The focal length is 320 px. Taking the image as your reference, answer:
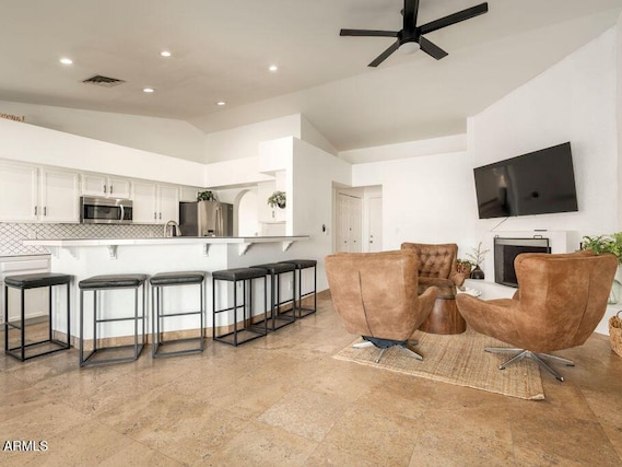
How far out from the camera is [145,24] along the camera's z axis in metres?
3.15

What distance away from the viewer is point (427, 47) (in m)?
3.15

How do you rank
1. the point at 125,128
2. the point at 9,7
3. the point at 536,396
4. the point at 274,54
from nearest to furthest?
the point at 536,396, the point at 9,7, the point at 274,54, the point at 125,128

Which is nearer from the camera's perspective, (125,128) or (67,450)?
(67,450)

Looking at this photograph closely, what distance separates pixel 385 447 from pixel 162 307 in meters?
2.61

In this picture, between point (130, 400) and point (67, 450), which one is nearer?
point (67, 450)

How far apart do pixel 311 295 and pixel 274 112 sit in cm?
340

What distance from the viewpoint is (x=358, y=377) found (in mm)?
2499

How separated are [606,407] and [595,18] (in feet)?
12.7

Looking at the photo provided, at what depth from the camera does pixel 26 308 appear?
4.14 metres

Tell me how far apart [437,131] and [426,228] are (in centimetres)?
193

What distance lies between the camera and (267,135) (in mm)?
6248

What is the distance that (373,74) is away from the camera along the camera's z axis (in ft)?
15.1

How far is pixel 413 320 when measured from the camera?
2632 mm

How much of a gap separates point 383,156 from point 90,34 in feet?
18.1

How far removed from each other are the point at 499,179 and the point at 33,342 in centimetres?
621

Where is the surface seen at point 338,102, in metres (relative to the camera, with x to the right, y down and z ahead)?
(0.47, -2.25, 5.39)

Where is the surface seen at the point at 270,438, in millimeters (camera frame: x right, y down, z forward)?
(-227, 1153, 1782)

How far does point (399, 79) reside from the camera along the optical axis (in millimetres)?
4658

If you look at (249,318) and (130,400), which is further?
(249,318)

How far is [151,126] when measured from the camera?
6.24m

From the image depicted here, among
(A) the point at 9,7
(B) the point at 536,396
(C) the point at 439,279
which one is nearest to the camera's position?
(B) the point at 536,396

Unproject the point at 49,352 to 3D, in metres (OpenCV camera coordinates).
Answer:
(-2.53, 1.16, 3.11)
